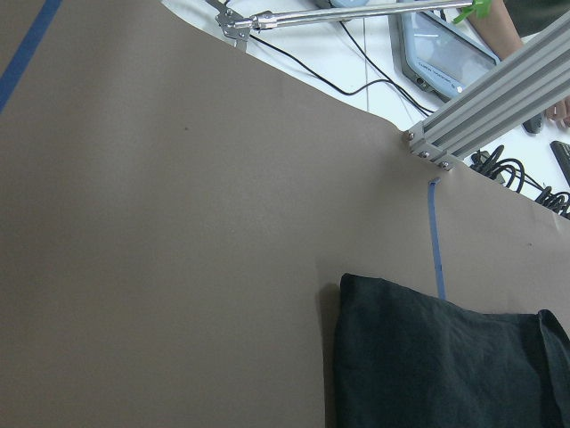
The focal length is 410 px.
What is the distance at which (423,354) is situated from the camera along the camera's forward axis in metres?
0.358

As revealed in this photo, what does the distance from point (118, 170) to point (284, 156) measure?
146 millimetres

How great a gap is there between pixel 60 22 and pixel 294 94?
20.9 cm

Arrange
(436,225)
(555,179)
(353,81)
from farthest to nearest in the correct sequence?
(555,179) > (353,81) > (436,225)

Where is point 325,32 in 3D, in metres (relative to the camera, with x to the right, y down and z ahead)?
(0.066, -0.304, 0.686)

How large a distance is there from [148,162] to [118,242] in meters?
0.066

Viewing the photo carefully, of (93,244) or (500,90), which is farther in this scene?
(500,90)

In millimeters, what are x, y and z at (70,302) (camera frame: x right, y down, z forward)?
(-124, 50, 240)

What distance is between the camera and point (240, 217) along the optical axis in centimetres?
32.4

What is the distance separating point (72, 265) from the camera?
249 millimetres

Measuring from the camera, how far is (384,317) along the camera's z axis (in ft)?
1.144

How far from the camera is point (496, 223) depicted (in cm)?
51.7

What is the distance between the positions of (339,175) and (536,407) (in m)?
0.305

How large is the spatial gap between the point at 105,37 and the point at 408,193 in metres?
0.321

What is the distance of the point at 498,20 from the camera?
101.2 centimetres

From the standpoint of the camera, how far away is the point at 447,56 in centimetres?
83.7

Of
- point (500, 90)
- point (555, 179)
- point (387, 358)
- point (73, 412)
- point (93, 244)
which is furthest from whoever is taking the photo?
point (555, 179)

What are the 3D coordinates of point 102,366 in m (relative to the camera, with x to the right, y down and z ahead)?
(-0.104, 0.085, 0.235)

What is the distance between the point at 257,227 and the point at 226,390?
0.122 meters

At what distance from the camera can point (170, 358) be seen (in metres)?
0.256

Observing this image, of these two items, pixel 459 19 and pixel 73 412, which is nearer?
pixel 73 412

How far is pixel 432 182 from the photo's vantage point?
476mm

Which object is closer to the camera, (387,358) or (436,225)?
(387,358)
